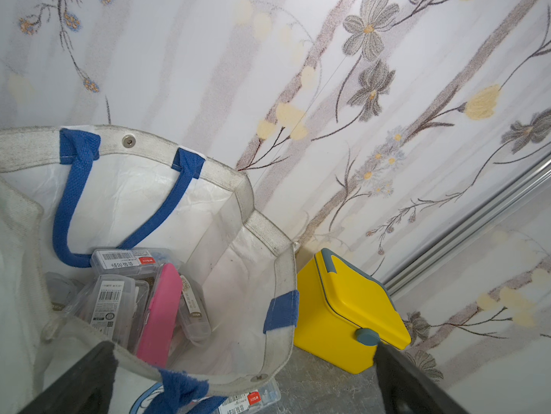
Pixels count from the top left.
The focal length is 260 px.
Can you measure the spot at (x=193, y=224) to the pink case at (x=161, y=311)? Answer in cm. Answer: 12.4
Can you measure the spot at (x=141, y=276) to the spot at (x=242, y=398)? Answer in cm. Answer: 21.5
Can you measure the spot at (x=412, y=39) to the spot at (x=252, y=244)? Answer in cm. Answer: 45.8
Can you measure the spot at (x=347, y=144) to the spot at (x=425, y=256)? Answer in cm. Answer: 47.0
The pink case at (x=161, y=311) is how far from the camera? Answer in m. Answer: 0.300
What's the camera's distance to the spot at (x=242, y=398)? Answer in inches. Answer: 14.1
